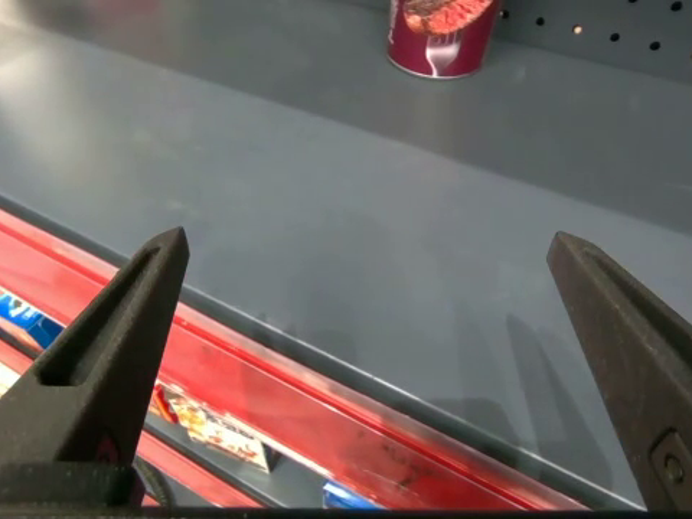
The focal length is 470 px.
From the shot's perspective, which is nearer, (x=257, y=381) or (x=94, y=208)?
(x=257, y=381)

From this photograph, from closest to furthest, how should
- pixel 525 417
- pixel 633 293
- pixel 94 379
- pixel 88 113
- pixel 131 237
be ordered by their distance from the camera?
pixel 94 379 → pixel 633 293 → pixel 525 417 → pixel 131 237 → pixel 88 113

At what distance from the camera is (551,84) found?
0.30 meters

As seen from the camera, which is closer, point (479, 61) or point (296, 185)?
point (296, 185)

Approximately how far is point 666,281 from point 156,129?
268mm

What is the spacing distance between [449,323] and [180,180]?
0.487 ft

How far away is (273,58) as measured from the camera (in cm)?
31.4

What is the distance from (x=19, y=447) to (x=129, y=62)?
0.31m

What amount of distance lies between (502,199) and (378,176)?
6.3 centimetres

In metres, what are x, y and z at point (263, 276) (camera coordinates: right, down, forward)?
(-0.035, 0.007, 0.198)

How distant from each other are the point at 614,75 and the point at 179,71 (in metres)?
0.28

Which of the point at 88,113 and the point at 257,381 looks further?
the point at 88,113

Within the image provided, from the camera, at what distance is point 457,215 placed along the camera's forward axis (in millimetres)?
227

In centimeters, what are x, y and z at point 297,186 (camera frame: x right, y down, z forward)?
(-2.4, -3.6, 23.5)

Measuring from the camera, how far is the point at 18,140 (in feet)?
0.85

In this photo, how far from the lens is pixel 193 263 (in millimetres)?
203

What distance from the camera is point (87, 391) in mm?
73

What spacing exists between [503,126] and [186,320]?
0.673 feet

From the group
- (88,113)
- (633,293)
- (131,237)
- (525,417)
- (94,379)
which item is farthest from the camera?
(88,113)

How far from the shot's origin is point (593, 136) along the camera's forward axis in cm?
26.8

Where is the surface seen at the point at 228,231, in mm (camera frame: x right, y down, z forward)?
(-54, -13, 215)

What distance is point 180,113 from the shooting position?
27.5 centimetres

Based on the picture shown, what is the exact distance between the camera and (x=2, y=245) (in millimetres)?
213
